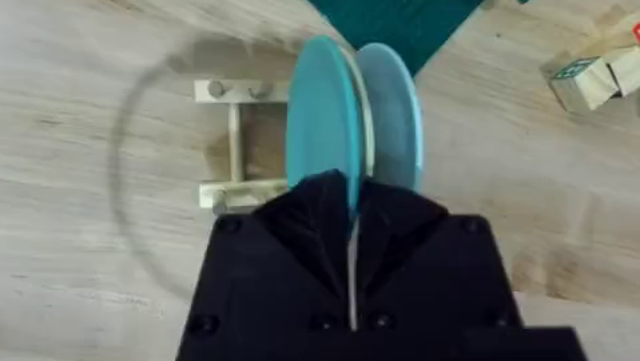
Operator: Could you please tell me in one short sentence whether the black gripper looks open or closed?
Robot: The gripper looks nearly closed, with its fingers close together.
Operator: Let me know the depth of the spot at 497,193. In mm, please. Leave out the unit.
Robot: 376
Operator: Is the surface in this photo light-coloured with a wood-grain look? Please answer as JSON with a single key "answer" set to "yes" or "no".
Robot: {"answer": "yes"}
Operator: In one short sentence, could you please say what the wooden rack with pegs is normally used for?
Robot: It is normally used to hold plates upright.
